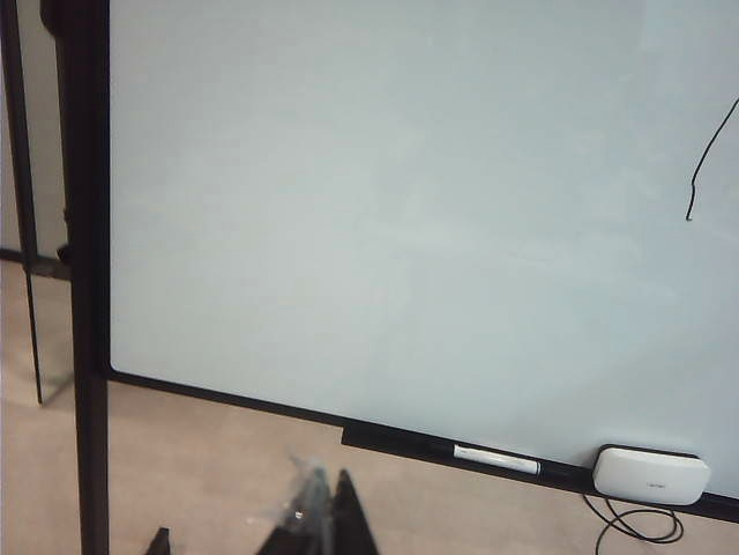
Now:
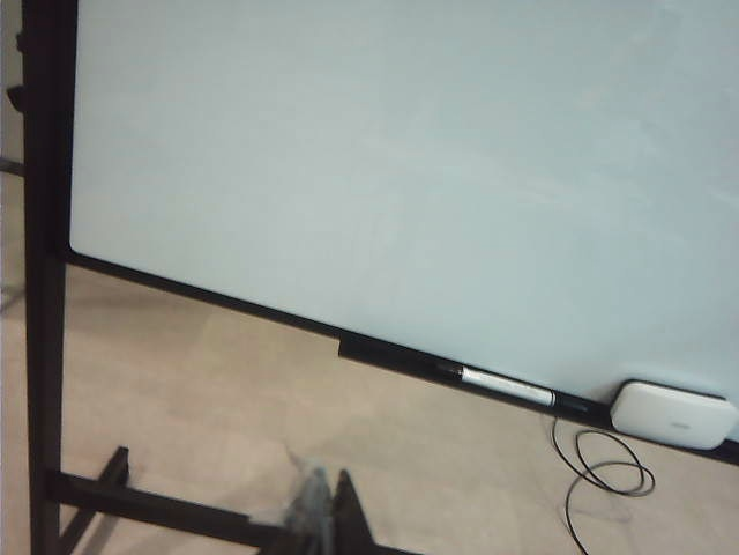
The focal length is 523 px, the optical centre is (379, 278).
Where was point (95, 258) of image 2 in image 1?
[133, 374]
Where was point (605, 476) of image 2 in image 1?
[634, 524]
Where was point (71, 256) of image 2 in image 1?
[111, 374]
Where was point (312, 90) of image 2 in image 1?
[300, 230]
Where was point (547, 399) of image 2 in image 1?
[533, 468]
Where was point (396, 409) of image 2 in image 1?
[421, 470]
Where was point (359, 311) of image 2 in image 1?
[358, 401]
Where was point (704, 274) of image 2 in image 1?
[654, 349]
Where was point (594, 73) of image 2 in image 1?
[526, 199]
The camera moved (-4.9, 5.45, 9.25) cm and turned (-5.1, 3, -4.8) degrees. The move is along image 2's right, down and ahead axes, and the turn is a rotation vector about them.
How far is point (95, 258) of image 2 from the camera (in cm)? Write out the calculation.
Same point in image 1: (133, 374)
Lens distortion: small
Without the rotation = (133, 374) rotated by (5.1, -3, 4.8) degrees = (96, 306)
Parallax in y = 306 - 258 = 48 px
Pixels from centre = 306 - 278 = 28 px
Depth = (focal length * move down - pixels from centre * move ahead) / parallax = (523 * 5.45 - 28 * 9.25) / 48 = (2850.35 - 259) / 48 = 2591.35 / 48 = 54.0 cm
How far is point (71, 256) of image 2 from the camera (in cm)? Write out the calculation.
Same point in image 1: (111, 374)
Lens distortion: small
Without the rotation = (111, 374) rotated by (5.1, -3, 4.8) degrees = (73, 304)
Parallax in y = 304 - 256 = 48 px
Pixels from centre = 304 - 278 = 26 px
Depth = (focal length * move down - pixels from centre * move ahead) / parallax = (523 * 5.45 - 26 * 9.25) / 48 = (2850.35 - 240.5) / 48 = 2609.85 / 48 = 54.4 cm
